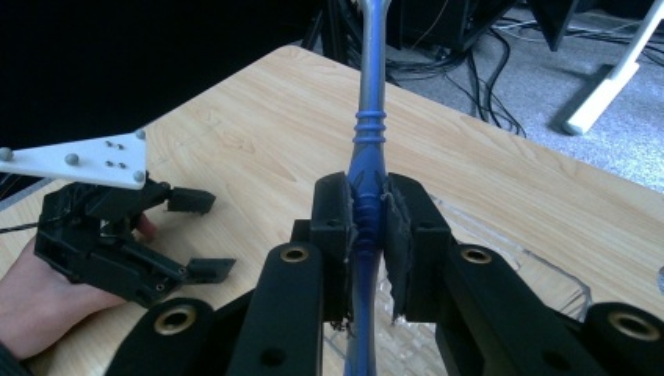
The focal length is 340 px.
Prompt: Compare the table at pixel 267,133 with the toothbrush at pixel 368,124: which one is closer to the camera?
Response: The toothbrush.

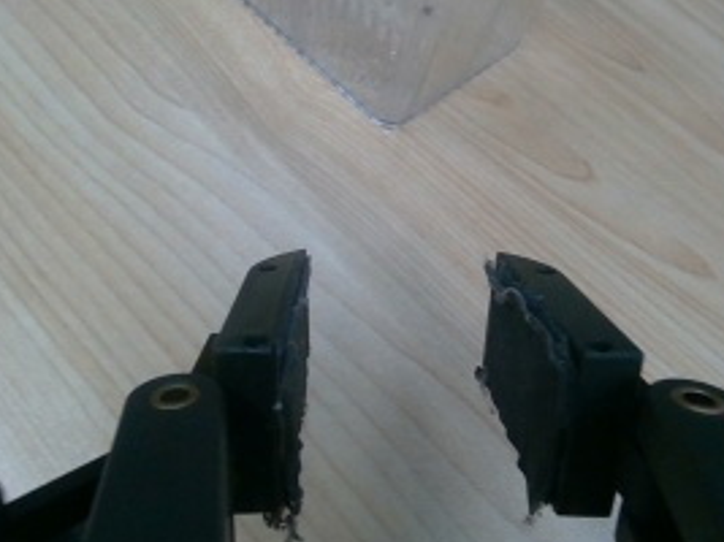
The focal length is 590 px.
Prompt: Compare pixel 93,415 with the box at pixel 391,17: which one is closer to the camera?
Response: Pixel 93,415.

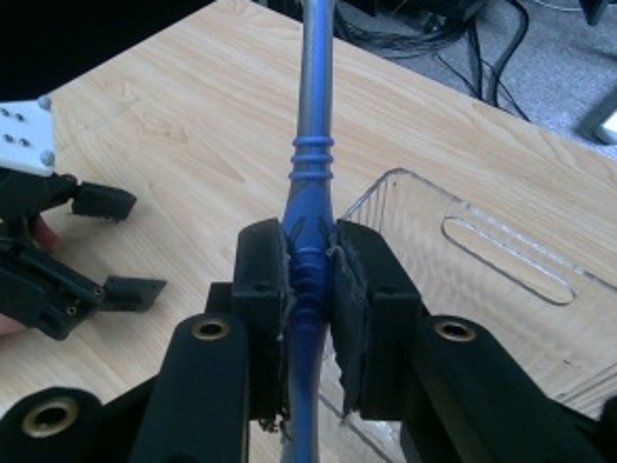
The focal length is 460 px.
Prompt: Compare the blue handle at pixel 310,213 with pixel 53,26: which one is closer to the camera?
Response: The blue handle at pixel 310,213.

